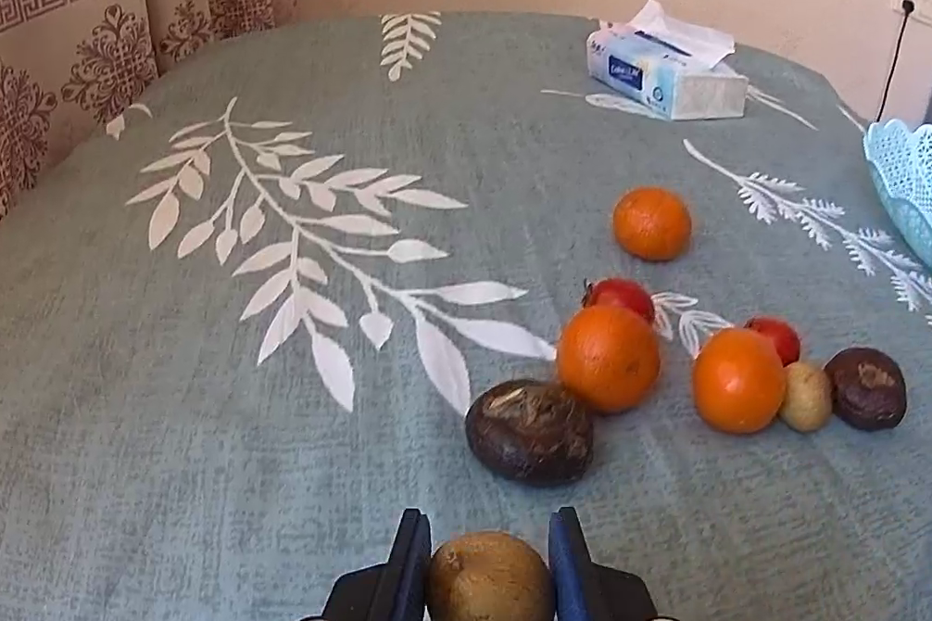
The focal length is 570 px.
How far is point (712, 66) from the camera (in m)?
0.393
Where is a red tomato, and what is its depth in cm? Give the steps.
Pixel: (625, 293)
Edge pixels: (586, 288), (653, 305)
Apparent span = sqrt((653 - 586)^2 + (305 - 288)^2) = 69 px
Physical span ≈ 2.9 cm
Depth = focal length * physical span / apparent span = 570 * 2.9 / 69 = 24.0 cm
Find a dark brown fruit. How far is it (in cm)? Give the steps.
Pixel: (528, 431)
Edge pixels: (466, 432), (592, 432)
Apparent span = 592 - 466 = 126 px
Physical span ≈ 4.0 cm
Depth = focal length * physical span / apparent span = 570 * 4.0 / 126 = 18.1 cm
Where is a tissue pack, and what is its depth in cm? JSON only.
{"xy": [636, 63], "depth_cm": 41.5}
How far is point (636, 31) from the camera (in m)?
0.446
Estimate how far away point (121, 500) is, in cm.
16.6
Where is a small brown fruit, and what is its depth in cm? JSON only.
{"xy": [492, 599], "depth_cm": 9.9}
